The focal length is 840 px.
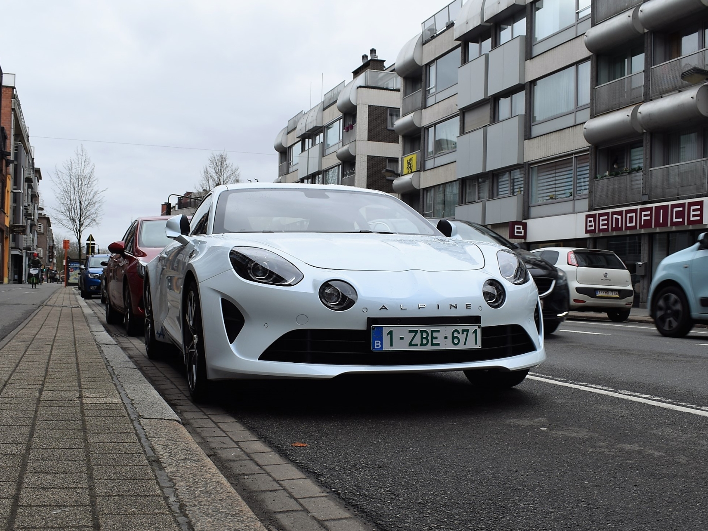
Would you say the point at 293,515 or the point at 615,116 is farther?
the point at 615,116

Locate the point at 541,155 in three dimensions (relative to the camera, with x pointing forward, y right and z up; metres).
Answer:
(31.26, 6.97, 4.08)

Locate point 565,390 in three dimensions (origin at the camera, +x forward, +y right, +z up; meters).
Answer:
(5.53, 1.41, -0.83)

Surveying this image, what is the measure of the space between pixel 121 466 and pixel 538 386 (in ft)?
11.0

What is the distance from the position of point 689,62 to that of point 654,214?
4.46 m

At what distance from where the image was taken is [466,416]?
180 inches

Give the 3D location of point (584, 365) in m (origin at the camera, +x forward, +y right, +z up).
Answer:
(7.08, 1.96, -0.85)

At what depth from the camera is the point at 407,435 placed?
4081 millimetres

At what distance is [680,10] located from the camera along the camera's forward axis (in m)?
24.2

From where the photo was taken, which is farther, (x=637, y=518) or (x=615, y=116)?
(x=615, y=116)

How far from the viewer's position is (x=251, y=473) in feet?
11.0

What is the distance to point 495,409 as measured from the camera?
15.6ft

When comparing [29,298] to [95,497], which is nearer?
[95,497]

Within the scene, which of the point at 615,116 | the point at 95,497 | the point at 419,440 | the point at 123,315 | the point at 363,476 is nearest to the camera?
the point at 95,497

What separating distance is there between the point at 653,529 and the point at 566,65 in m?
29.2

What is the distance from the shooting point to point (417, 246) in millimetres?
5103

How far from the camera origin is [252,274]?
456 centimetres

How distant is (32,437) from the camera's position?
353 cm

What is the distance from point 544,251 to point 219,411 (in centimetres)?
1266

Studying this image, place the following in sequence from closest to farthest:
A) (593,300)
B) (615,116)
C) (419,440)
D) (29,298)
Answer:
(419,440)
(593,300)
(29,298)
(615,116)

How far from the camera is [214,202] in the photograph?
241 inches

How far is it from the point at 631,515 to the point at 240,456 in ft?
5.57

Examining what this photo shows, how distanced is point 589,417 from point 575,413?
13 centimetres
